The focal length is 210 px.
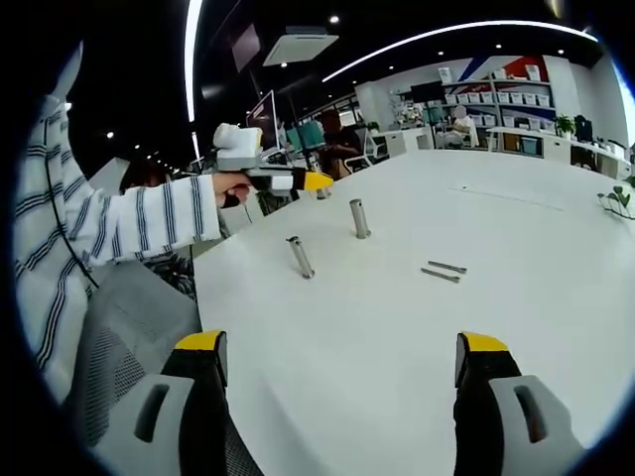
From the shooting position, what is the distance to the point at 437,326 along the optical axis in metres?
0.17

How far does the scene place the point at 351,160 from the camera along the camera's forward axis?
2.27 m

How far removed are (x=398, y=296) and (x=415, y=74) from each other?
6.10 m

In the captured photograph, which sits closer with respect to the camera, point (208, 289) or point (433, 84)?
point (208, 289)

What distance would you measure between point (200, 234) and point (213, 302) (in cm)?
11.8

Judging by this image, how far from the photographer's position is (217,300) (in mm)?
309

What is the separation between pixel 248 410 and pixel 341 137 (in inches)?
99.11

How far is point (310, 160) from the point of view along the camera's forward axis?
6.328ft

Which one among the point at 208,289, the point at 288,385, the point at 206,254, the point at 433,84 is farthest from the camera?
the point at 433,84

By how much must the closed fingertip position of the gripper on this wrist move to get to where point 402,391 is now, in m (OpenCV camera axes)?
(0.052, 0.055, 0.003)

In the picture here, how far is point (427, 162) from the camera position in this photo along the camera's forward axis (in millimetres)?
734

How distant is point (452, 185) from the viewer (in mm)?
454

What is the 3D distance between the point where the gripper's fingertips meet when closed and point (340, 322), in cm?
9.1

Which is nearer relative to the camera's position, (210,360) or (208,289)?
(210,360)

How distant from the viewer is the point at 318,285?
280mm

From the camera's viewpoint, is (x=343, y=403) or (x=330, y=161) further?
(x=330, y=161)

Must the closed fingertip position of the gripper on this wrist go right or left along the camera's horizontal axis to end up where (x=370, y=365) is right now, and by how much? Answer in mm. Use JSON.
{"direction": "right", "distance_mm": 30}

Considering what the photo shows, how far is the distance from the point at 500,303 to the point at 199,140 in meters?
5.55

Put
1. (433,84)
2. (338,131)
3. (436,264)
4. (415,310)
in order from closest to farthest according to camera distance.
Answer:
(415,310) < (436,264) < (338,131) < (433,84)

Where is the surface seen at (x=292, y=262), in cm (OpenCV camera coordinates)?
(-6.7, 3.3, 35.4)

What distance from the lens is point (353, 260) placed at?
1.009ft

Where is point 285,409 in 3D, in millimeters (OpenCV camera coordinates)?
(-40, 143, 136)

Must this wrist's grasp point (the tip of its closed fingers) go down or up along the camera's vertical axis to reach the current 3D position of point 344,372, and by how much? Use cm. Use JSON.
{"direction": "down", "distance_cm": 5.2}

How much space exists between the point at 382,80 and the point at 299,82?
15.385 feet

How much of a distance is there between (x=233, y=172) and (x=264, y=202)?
6.826 feet

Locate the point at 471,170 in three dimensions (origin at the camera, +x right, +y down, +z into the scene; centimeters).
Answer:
(44.5, -23.2, 53.1)

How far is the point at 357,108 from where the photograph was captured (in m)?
5.23
